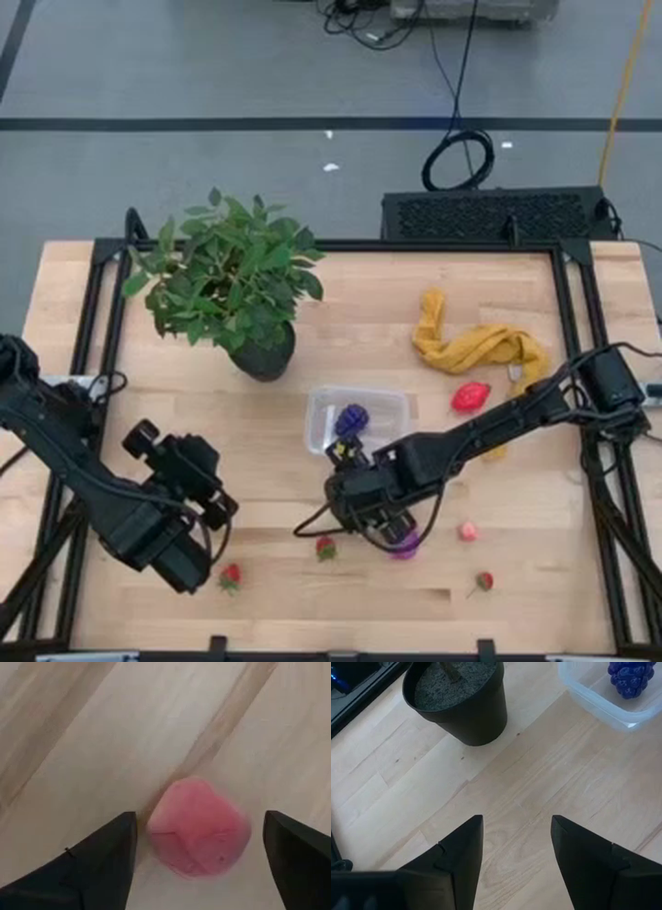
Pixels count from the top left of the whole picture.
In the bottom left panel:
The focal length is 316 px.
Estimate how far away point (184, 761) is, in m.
0.112
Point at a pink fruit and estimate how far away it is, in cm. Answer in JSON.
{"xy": [198, 828], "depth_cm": 10.9}
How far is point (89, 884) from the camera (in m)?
0.062
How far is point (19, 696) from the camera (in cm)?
9.7
